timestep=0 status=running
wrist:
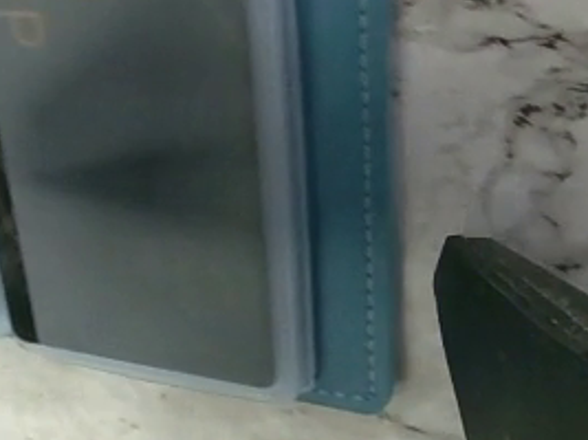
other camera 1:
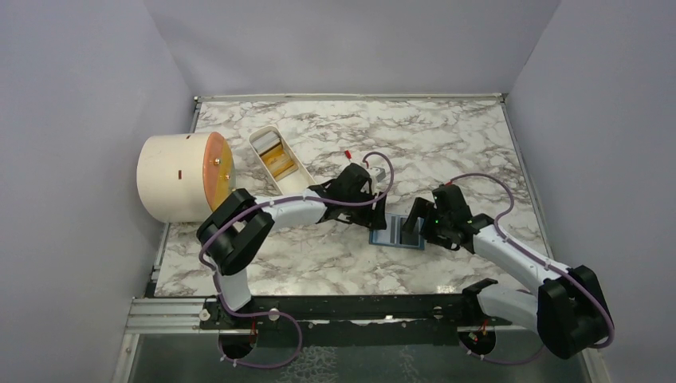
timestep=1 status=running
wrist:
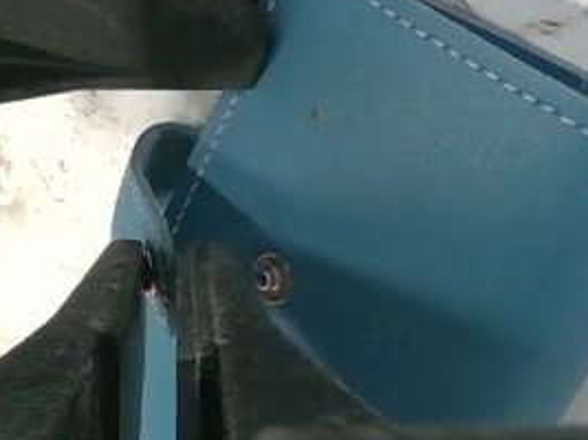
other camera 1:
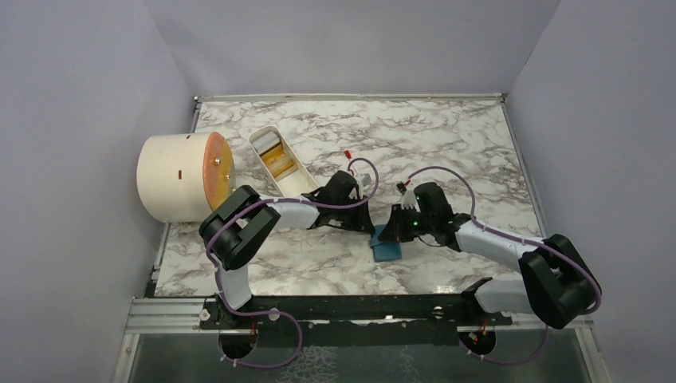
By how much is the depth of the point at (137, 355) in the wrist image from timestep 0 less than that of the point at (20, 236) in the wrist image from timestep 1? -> 4.9 centimetres
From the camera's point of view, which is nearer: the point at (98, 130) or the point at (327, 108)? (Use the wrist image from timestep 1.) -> the point at (327, 108)
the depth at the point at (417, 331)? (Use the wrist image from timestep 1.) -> 14.6 centimetres
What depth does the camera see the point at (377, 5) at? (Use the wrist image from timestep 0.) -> 13.9 centimetres
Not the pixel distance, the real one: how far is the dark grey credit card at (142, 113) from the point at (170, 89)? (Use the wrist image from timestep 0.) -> 0.7 centimetres
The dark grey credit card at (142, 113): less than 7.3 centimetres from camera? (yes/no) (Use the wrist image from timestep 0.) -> no
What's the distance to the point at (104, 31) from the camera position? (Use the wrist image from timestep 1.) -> 14.1 centimetres
